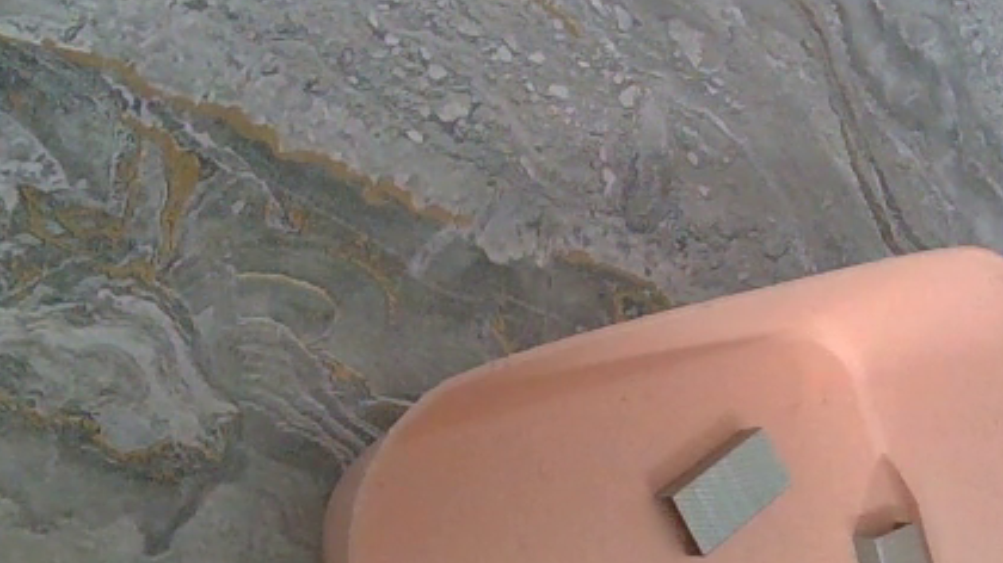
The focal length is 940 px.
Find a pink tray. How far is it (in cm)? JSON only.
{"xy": [495, 492], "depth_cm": 15.5}
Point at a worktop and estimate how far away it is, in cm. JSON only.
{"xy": [376, 63], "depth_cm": 16.5}
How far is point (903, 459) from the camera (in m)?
0.190
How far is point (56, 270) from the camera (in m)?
0.136
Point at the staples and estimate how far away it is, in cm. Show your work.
Position in the image: (727, 490)
Edges: (707, 461), (749, 519)
Size in the image = √((749 − 707)² + (519 − 461)²) = 72 px
Actual size ≈ 1.3 cm
Distance from the camera = focal length × actual size ÷ size in the image = 940 × 1.3 ÷ 72 = 17.0 cm
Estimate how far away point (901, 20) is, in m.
0.229
